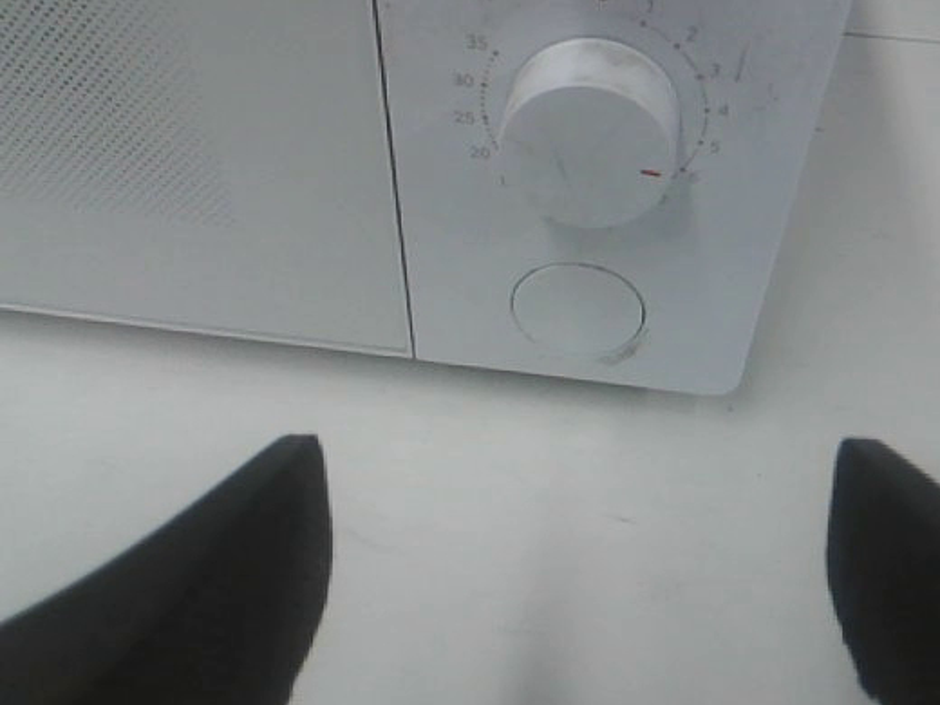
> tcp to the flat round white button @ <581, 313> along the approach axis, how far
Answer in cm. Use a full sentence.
Counting only the direction the gripper points, the flat round white button @ <581, 313> is ahead of the jaw tips by 11.9 cm.
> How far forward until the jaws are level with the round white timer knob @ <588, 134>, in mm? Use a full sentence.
Along the tool axis, the round white timer knob @ <588, 134> sits beyond the tool tip by 76 mm.
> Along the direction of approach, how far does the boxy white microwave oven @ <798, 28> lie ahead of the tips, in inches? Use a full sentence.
Depth-wise, along the approach, the boxy white microwave oven @ <798, 28> lies in front of the fingers by 3.1 in.
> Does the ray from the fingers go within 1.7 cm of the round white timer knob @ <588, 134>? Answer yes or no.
no
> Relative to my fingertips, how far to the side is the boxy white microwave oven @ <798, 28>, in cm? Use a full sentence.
Lining my fingers up with the boxy white microwave oven @ <798, 28> takes a sideways move of 4.4 cm to the right.
